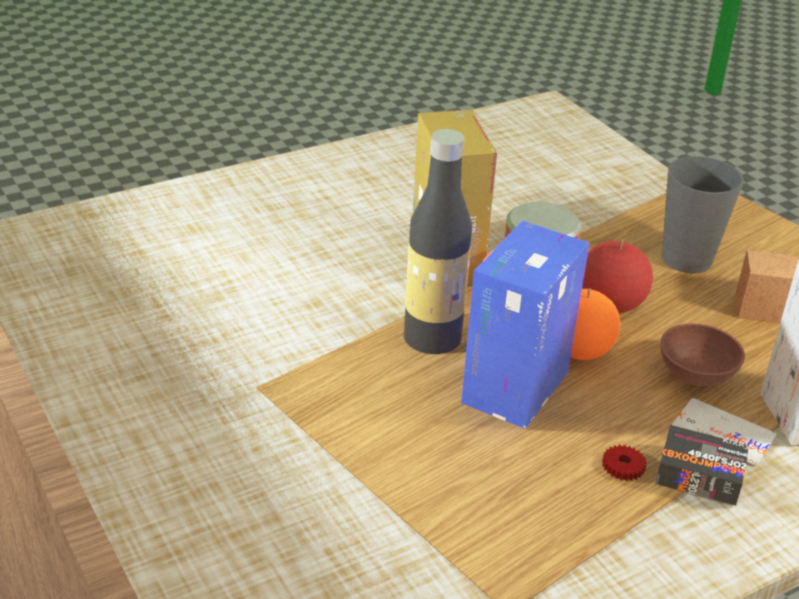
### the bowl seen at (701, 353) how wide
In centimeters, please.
approximately 8.5 cm

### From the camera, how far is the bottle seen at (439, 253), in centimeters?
approximately 114.0 cm

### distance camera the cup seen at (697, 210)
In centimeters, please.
approximately 129.3 cm

